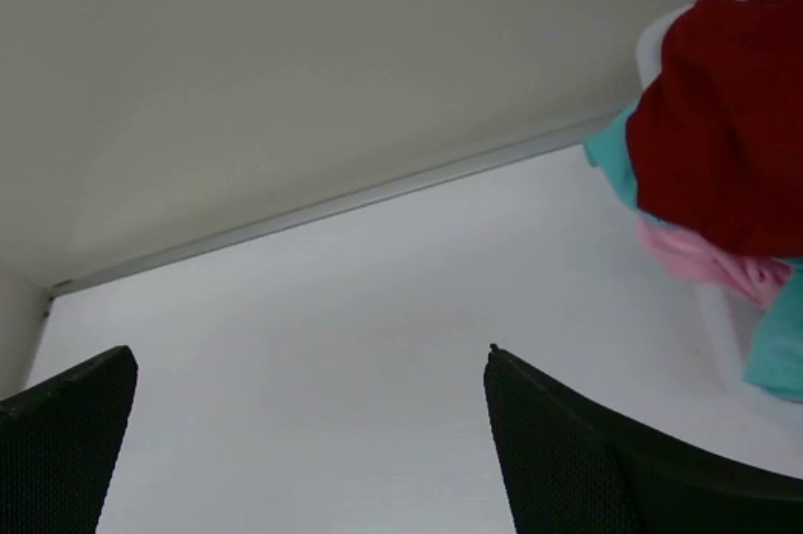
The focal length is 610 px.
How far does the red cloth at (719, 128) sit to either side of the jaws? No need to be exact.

10 in right

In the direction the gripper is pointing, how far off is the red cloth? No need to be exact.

9 in

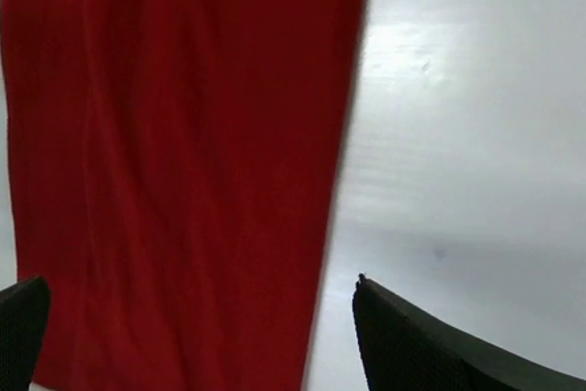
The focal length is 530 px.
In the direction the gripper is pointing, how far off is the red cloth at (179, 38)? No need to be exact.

6 in

